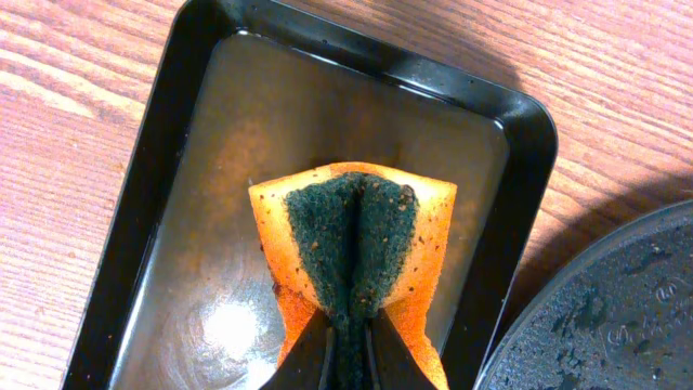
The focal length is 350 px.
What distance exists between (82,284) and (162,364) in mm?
62

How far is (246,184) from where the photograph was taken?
0.632ft

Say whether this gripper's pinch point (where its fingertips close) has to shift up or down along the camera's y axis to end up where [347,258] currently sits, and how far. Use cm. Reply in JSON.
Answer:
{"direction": "up", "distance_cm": 1.9}

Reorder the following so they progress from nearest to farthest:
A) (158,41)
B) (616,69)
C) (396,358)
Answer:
1. (396,358)
2. (158,41)
3. (616,69)

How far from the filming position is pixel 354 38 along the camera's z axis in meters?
0.16

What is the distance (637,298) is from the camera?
219 millimetres

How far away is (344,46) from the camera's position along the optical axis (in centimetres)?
17.6

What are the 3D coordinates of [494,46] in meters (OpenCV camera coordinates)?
(0.084, -0.088, 0.204)

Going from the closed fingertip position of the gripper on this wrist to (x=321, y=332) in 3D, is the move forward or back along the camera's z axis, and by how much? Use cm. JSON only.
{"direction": "back", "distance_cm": 2.0}

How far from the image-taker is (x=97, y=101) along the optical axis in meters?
0.19

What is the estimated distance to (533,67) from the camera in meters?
0.21

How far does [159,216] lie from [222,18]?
10.6cm

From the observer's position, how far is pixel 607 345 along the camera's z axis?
219mm

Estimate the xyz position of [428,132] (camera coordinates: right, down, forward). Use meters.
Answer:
(0.044, -0.036, 0.199)

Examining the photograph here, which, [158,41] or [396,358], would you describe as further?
[158,41]

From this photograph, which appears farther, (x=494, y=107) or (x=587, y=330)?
(x=587, y=330)

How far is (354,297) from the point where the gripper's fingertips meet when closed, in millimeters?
17

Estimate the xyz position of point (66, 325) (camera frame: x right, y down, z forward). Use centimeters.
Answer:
(-15.7, 7.2, 19.2)

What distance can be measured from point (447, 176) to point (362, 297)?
0.447 ft

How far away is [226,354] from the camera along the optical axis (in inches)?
7.77

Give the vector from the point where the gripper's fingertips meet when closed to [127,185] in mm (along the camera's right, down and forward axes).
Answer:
(-96, -38, 57)

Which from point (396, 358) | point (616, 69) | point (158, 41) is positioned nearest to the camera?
point (396, 358)

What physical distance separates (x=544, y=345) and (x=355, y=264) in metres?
0.19

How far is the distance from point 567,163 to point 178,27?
0.729 feet

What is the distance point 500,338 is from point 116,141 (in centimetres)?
24.6

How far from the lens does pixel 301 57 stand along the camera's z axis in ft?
0.62
